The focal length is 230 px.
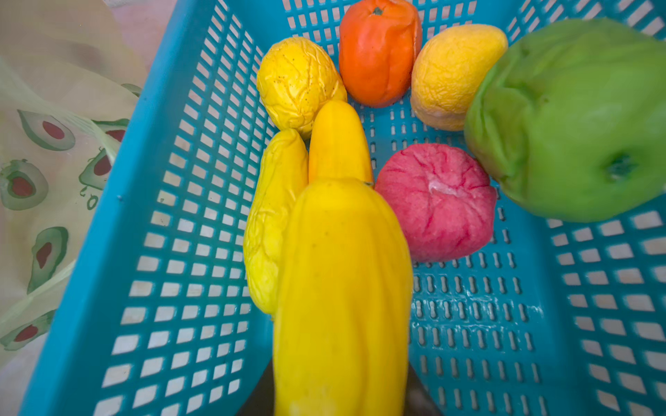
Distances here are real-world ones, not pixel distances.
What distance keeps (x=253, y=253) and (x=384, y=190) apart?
3.57 inches

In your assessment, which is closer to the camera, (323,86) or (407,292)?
(407,292)

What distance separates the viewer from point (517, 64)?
9.7cm

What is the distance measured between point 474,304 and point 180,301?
181 mm

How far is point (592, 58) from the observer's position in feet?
0.244

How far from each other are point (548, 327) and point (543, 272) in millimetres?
30

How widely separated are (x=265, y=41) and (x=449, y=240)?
0.226m

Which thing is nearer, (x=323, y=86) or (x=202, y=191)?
(x=202, y=191)

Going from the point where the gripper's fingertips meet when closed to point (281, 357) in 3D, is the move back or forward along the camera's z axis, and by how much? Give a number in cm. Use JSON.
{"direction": "back", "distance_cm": 3.9}

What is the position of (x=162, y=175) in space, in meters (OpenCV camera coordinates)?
(-0.095, -0.011, 0.127)

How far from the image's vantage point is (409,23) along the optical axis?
170 mm

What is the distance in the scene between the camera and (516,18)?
18.3cm

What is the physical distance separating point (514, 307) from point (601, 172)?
4.20 inches

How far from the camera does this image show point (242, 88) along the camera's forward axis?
189 millimetres

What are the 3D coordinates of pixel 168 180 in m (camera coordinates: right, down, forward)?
(-0.095, -0.009, 0.130)

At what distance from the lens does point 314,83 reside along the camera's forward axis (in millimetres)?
179

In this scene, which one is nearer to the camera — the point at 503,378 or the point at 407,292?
the point at 407,292

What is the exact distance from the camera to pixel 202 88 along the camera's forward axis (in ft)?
0.510

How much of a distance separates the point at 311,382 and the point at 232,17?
233 millimetres

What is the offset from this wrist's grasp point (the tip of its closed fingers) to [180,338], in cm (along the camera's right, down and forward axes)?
(-8.5, 2.2, 3.3)

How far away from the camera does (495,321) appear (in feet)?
0.494

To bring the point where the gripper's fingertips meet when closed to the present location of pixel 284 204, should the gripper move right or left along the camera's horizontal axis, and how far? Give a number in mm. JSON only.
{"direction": "left", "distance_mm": 34}

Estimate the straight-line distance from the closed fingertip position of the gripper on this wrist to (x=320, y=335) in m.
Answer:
0.047

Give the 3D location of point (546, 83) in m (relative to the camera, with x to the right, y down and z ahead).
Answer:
(0.073, -0.037, 0.081)

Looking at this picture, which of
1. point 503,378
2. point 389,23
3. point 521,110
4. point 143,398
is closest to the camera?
point 521,110

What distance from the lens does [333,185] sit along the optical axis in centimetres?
7.2

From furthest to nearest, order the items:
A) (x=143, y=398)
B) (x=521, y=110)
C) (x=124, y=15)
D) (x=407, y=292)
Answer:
(x=124, y=15)
(x=143, y=398)
(x=521, y=110)
(x=407, y=292)
